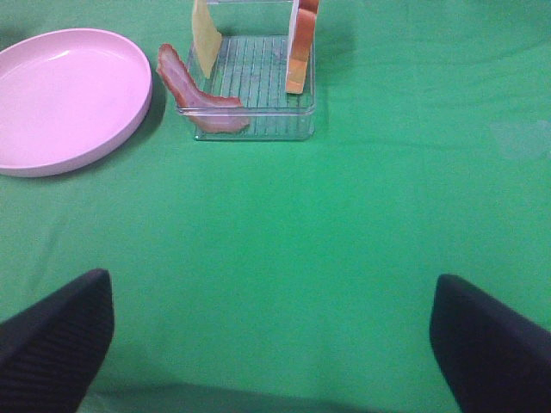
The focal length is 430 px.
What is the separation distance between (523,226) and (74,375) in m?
0.356

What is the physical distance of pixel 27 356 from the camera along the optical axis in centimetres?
7.9

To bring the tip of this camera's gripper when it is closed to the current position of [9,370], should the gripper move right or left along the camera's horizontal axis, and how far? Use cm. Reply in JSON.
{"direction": "left", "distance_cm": 4.5}

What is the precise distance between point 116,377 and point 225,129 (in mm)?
228

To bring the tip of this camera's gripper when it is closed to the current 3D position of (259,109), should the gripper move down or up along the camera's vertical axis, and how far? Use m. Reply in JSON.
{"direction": "up", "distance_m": 0.105}

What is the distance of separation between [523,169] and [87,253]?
38.6 cm

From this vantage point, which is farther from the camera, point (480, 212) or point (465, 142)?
point (465, 142)

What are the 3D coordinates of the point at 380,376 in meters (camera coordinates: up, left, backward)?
(-0.127, -0.071, -0.297)

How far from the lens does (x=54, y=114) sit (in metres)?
0.438

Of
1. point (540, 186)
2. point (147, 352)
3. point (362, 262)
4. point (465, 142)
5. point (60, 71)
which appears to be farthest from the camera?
point (60, 71)

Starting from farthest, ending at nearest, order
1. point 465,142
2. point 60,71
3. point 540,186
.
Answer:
point 60,71 → point 465,142 → point 540,186

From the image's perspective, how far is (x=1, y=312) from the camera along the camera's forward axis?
338 mm

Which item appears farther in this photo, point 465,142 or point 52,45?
point 52,45

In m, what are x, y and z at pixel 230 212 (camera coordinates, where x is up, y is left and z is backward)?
(-0.019, 0.040, -0.378)

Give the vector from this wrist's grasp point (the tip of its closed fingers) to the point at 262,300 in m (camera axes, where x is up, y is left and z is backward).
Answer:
(-0.053, 0.011, -0.212)

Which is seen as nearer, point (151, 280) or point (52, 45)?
point (151, 280)

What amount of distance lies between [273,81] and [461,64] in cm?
20.3

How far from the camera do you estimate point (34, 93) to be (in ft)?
1.518

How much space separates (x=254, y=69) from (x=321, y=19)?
0.117 meters

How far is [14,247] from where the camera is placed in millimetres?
370

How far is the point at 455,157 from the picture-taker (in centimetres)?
39.7

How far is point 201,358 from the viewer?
1.020 ft

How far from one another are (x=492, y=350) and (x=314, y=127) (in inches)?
13.74

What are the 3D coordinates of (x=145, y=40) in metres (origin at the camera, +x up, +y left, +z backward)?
(0.182, 0.158, -0.523)

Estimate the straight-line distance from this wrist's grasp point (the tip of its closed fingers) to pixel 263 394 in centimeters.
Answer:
20.6

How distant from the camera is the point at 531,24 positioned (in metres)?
0.499

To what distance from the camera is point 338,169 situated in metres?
0.397
